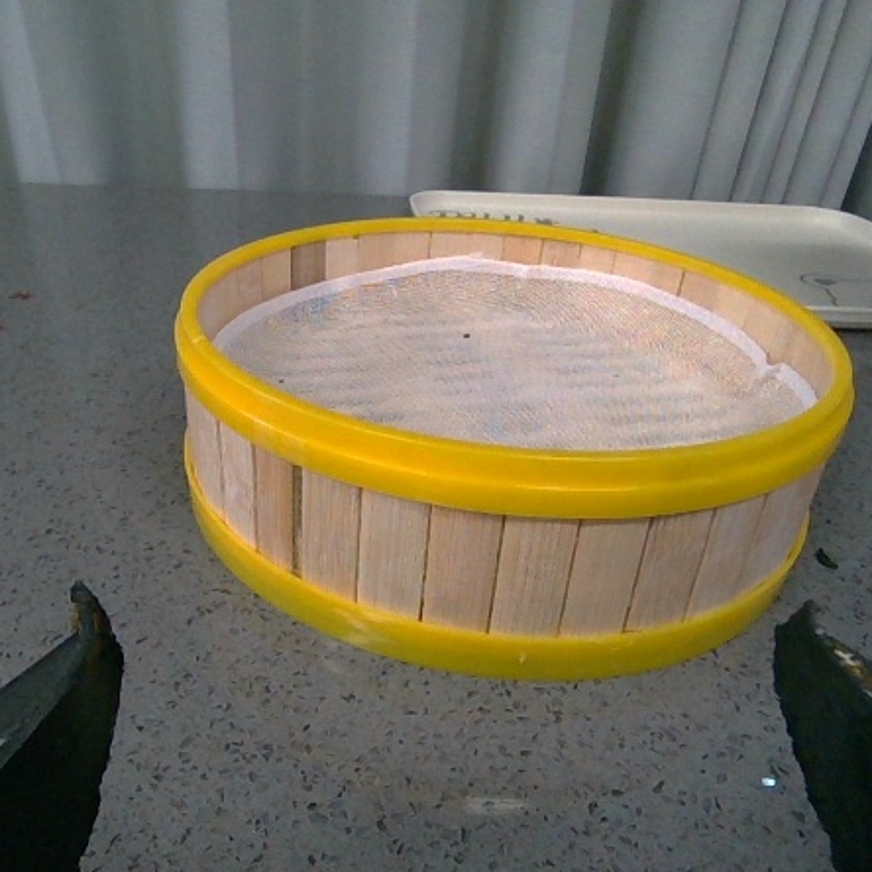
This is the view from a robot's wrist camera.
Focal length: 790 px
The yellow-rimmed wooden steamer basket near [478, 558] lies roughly 3.4 inches from the fingertips.
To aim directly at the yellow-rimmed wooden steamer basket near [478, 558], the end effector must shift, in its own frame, down.
